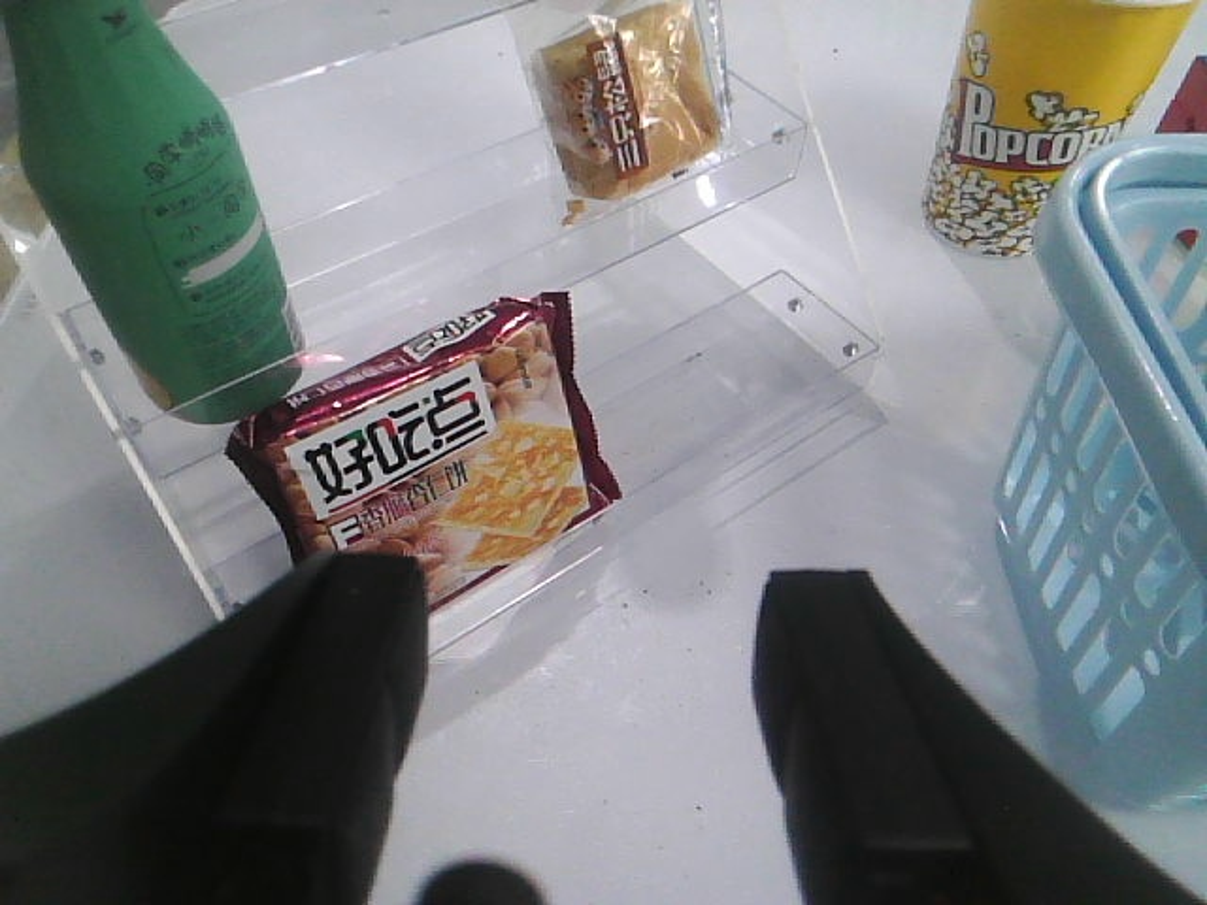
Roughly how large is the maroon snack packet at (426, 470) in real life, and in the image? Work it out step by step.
Physical size ≈ 13.5 cm
Edges: (285, 537), (582, 398)
Apparent size = √((582 − 285)² + (537 − 398)²) = 328 px
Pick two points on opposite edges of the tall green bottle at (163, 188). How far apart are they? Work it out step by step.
Physical size ≈ 6.3 cm
Edges: (62, 239), (238, 151)
Apparent size = √((238 − 62)² + (239 − 151)²) = 197 px
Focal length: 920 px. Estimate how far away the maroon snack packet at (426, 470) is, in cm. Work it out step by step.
Depth = focal length × physical size / apparent size = 920 × 13.5 / 328 = 37.9 cm
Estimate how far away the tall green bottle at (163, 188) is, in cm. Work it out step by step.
Depth = focal length × physical size / apparent size = 920 × 6.3 / 197 = 29.4 cm
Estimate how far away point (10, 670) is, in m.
0.412
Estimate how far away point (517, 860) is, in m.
0.364
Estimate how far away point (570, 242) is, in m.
0.417
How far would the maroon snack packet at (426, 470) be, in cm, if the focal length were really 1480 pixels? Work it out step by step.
Depth = focal length × physical size / apparent size = 1480 × 13.5 / 328 = 60.9 cm
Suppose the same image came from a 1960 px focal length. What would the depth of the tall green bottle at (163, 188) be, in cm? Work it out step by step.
Depth = focal length × physical size / apparent size = 1960 × 6.3 / 197 = 62.7 cm
